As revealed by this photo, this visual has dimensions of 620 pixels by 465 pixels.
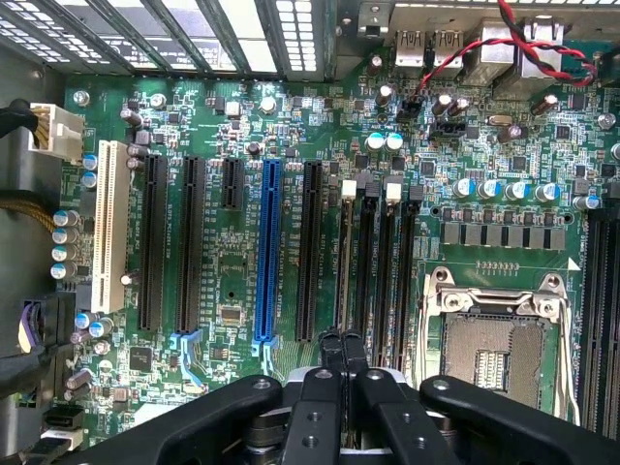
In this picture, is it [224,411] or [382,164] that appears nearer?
[224,411]

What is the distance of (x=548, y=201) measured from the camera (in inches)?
7.55

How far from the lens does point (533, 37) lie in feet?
0.531

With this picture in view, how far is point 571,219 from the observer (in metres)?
0.192

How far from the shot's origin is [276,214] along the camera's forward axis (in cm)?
19.1

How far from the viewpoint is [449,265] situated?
19.4cm

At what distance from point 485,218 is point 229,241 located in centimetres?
13.2

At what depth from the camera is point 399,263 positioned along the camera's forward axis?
0.635ft

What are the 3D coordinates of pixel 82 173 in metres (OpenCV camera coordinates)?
(-0.121, -0.034, 0.203)

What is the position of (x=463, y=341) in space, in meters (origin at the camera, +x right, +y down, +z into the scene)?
(0.078, 0.053, 0.192)

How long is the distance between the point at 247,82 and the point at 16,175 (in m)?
0.124

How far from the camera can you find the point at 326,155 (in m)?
0.197

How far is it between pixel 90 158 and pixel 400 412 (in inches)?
7.43

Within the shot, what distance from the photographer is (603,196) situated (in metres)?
0.189

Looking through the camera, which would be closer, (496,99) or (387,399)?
(387,399)

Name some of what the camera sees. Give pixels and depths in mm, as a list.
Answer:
- motherboard (228, 272): 200 mm
- ram (346, 263): 194 mm

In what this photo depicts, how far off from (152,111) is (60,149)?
0.158 ft

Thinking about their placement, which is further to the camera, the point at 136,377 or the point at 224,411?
the point at 136,377
